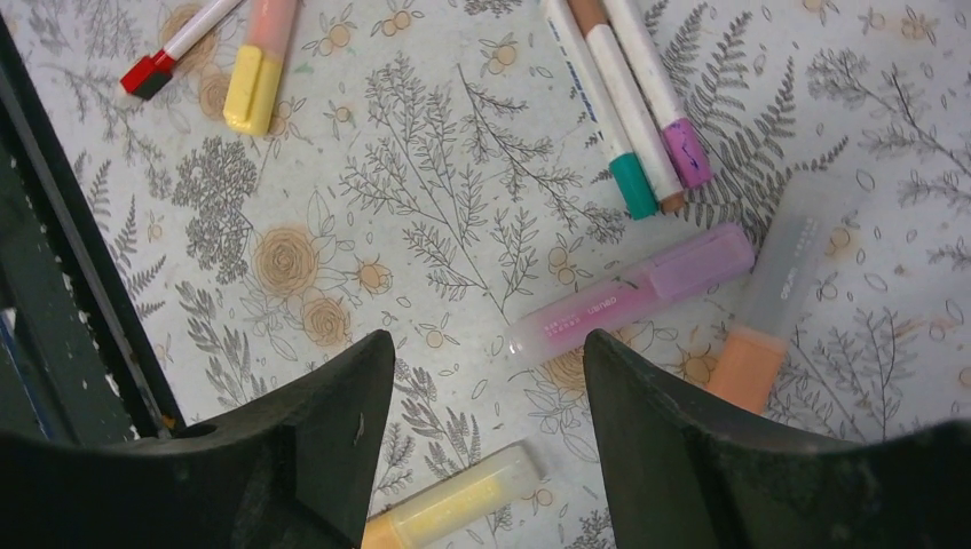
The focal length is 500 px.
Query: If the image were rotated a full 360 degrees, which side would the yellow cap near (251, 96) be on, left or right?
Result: left
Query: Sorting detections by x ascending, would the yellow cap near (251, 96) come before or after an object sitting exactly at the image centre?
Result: before
